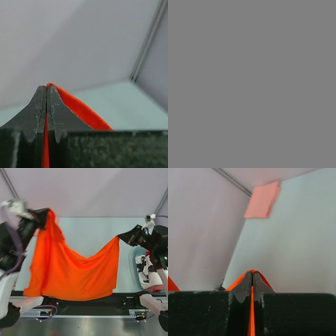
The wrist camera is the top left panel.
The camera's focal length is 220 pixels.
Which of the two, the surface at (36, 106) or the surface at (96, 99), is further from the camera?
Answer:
surface at (96, 99)
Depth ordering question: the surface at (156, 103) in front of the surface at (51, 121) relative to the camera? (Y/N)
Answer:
N
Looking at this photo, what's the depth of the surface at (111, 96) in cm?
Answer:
98.1
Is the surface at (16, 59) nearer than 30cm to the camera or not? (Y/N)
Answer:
N
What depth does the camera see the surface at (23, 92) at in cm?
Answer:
84.1
